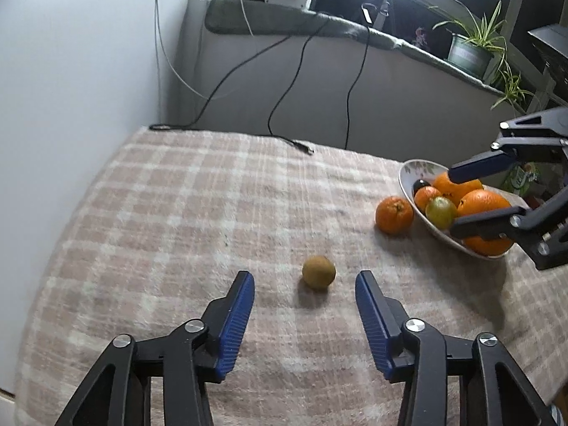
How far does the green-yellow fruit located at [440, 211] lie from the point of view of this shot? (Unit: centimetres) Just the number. 23.1
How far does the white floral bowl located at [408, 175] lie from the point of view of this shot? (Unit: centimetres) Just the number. 30.8
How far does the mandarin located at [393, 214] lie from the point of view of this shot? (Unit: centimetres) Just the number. 24.0
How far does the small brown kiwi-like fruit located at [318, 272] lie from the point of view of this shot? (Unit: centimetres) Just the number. 18.2
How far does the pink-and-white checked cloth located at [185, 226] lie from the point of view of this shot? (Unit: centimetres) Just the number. 20.0
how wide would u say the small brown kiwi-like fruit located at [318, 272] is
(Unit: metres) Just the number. 0.026
